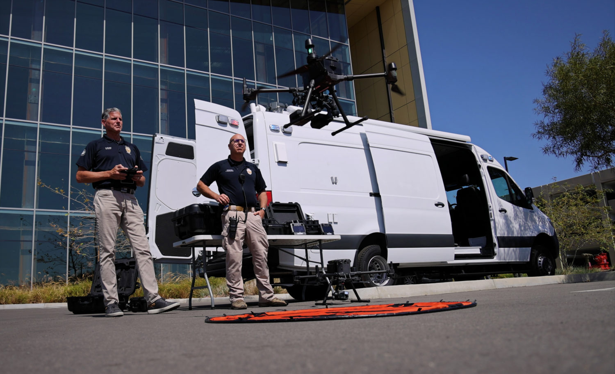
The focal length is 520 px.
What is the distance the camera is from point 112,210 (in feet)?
16.0

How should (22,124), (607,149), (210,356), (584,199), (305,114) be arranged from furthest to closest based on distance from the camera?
(584,199)
(22,124)
(607,149)
(305,114)
(210,356)

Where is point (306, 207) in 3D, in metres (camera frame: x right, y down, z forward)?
(-0.01, 0.26, 6.67)

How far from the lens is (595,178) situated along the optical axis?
41.3 m

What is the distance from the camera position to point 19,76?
1689 centimetres

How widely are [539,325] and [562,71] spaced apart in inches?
413

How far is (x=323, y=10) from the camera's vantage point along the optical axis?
2428cm

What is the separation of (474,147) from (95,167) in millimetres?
6801

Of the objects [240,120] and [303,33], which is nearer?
[240,120]

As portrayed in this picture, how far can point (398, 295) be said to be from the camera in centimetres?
624

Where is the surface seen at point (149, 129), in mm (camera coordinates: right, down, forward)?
(-5584, -2030, 18234)

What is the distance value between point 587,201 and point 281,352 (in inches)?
879

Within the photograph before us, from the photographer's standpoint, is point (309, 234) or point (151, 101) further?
point (151, 101)

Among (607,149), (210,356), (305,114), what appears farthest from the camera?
(607,149)

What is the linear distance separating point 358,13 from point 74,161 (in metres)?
17.3

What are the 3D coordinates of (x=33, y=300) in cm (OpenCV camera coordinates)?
(-583, 241, 1101)

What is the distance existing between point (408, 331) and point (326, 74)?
5.55m

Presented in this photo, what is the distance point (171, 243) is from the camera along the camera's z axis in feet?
23.7

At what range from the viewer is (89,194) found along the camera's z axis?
15.6m

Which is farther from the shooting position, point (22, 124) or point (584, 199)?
point (584, 199)

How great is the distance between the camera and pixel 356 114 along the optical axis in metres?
25.2

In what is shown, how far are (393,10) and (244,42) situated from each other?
9272 millimetres

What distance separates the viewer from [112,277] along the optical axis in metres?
4.78
